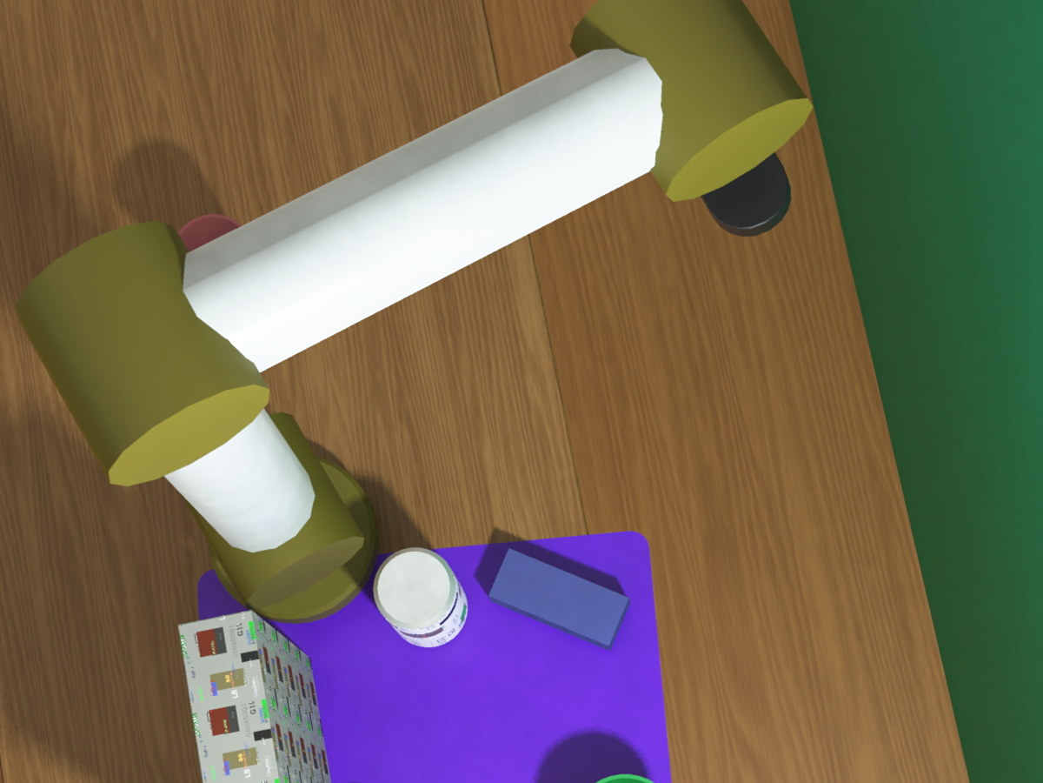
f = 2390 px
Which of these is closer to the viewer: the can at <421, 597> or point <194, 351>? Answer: point <194, 351>
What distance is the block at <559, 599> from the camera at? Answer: 1.98 m
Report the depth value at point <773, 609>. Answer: 2.70 m
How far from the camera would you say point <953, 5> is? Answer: 1.86 m
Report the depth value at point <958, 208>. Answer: 2.01 m
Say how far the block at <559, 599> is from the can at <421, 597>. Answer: 0.14 m
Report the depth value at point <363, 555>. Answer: 2.00 m
